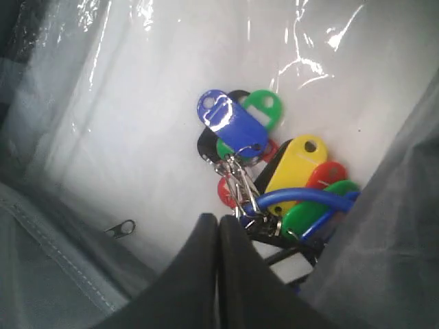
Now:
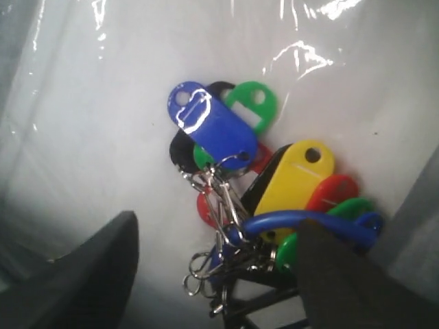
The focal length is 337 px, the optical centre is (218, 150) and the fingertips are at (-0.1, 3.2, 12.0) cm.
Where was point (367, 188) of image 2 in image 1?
[353, 172]
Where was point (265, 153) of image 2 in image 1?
[273, 146]
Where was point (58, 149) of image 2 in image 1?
[108, 142]
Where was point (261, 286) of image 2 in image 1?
[271, 246]
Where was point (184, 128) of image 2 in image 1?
[210, 126]
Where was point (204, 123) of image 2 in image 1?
[227, 121]
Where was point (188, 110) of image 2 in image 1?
[213, 111]
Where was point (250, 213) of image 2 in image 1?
[261, 193]
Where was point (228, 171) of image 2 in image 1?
[244, 160]
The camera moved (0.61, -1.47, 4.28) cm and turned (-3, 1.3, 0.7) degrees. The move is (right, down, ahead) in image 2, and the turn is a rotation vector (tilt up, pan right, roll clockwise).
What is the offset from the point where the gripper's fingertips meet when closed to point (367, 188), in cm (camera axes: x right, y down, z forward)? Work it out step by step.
In image 1: (353, 172)
Lens distortion: small
Corrected for the turn = (353, 172) rotated by (3, -1.3, -0.7) degrees = (344, 153)
Shift in y = 153 − 188 = -35 px
Pixels from centre = 153 − 150 = 3 px
Depth = (focal length × move down − pixels from centre × move ahead) / shift = (337 × (-1.47) − 3 × 4.28) / (-35) = (-495.39 − 12.84) / (-35) = -508.23 / (-35) = 14.5 cm
Right of the camera = (x − centre x) × depth / focal length = (367 − 218) × 14.5 / 337 = 6.4 cm
Down from the camera = (y − centre y) × depth / focal length = (188 − 150) × 14.5 / 337 = 1.6 cm
Offset = (right, down, depth) − fingertips = (6.4, 1.6, 14.5) − (-0.1, 3.2, 12.0) = (6.5, -1.6, 2.5) cm
Would closing now pinch that exact spot? no
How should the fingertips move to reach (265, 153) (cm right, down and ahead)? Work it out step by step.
In image 1: (273, 146)
Lens distortion: small
Corrected for the turn = (273, 146) rotated by (3, -1.3, -0.7) degrees = (265, 128)
Shift in y = 128 − 153 = -25 px
Pixels from centre = 128 − 150 = -22 px
Depth = (focal length × move down − pixels from centre × move ahead) / shift = (337 × (-1.47) − (-22) × 4.28) / (-25) = (-495.39 − (-94.16)) / (-25) = -401.23 / (-25) = 16.0 cm
Right of the camera = (x − centre x) × depth / focal length = (265 − 218) × 16.0 / 337 = 2.2 cm
Down from the camera = (y − centre y) × depth / focal length = (153 − 150) × 16.0 / 337 = 0.1 cm
Offset = (right, down, depth) − fingertips = (2.2, 0.1, 16.0) − (-0.1, 3.2, 12.0) = (2.3, -3.1, 4.0) cm
Would closing now pinch that exact spot? no
